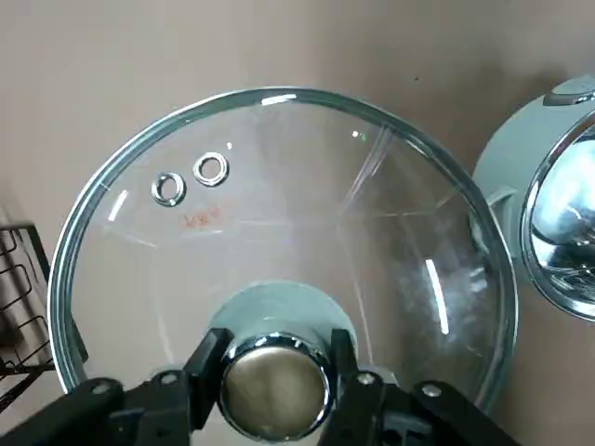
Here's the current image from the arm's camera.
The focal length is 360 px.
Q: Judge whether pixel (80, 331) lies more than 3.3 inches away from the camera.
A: Yes.
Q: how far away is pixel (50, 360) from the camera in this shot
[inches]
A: 22.0 inches.
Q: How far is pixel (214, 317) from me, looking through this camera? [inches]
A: 6.0 inches.
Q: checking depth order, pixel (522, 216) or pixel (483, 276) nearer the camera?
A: Pixel (483, 276).
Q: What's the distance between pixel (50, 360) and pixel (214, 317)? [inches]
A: 22.3 inches.
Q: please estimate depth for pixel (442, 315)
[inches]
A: 8.6 inches.
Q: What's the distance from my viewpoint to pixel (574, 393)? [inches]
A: 22.0 inches.
